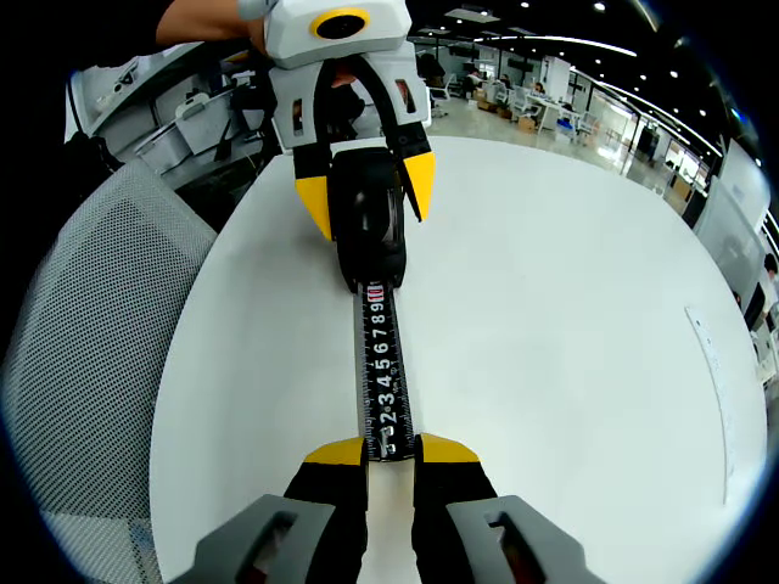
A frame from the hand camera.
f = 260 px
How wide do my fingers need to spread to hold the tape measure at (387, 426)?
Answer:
2.5 cm
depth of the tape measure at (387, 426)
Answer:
11.7 cm
